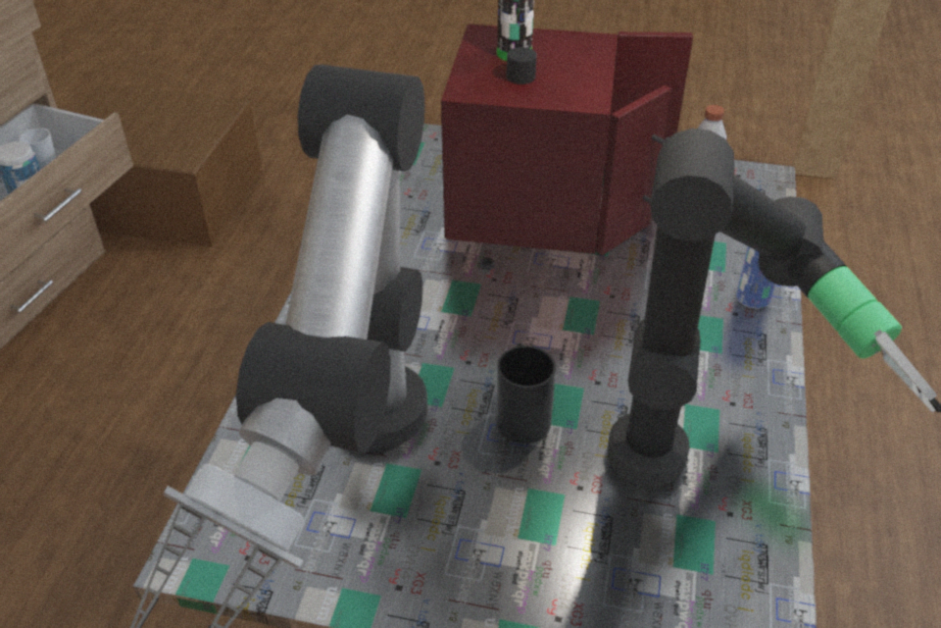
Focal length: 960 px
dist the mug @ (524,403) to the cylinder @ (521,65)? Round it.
approx 0.5 metres

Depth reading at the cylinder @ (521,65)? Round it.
It's 1.4 metres away.

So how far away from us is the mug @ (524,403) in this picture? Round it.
Somewhere near 1.2 metres.

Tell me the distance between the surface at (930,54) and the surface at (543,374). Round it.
Around 2.8 metres, point to point.

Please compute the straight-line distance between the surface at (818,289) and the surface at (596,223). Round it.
That's roughly 0.4 metres.

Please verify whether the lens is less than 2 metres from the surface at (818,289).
Yes

